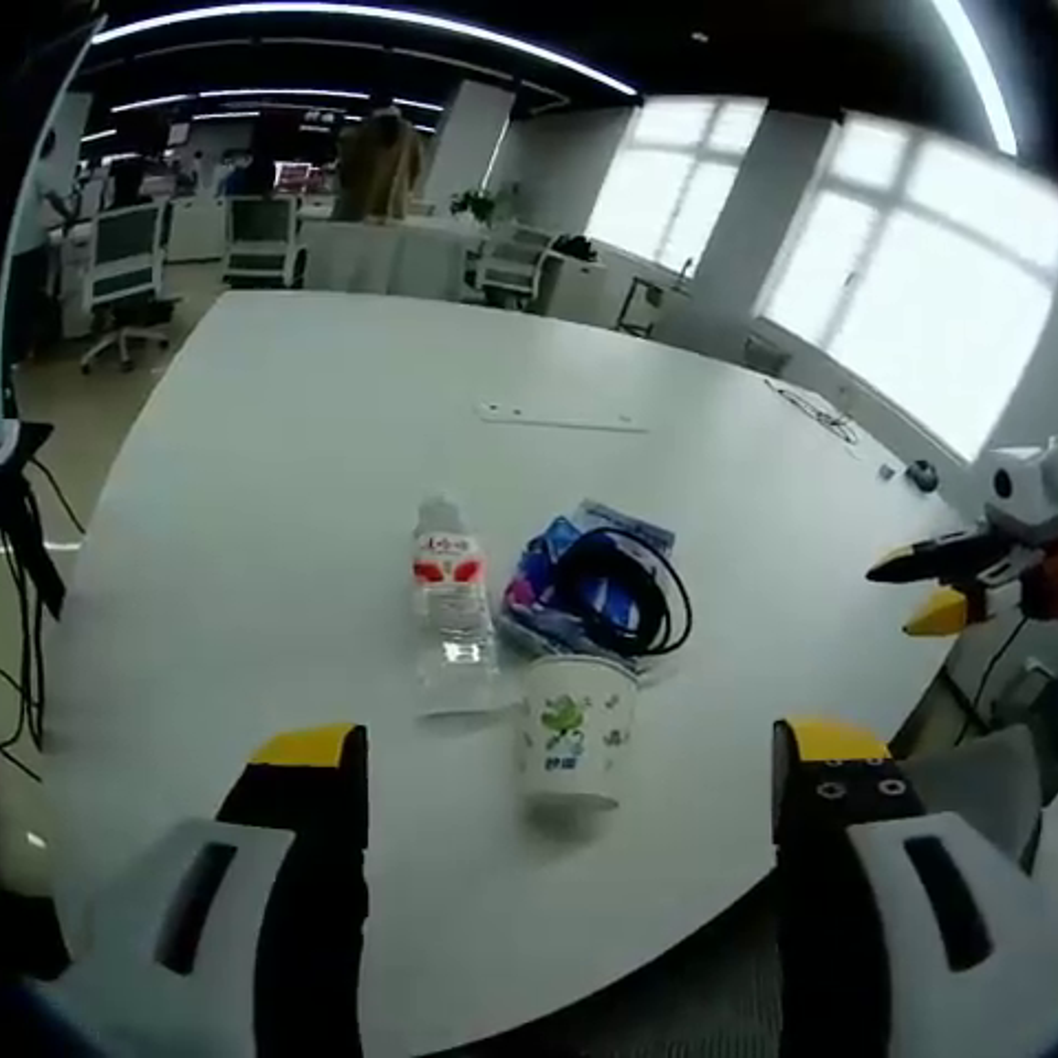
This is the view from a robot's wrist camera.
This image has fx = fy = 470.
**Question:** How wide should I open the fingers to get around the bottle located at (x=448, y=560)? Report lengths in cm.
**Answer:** Looks like 4 cm.

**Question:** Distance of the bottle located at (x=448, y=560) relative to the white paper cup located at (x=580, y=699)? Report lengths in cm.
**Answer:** approx 13 cm

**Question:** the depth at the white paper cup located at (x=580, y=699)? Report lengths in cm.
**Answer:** The camera is 24 cm from the white paper cup located at (x=580, y=699).

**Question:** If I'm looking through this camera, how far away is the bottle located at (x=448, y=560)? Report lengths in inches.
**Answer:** About 12 in from the camera.

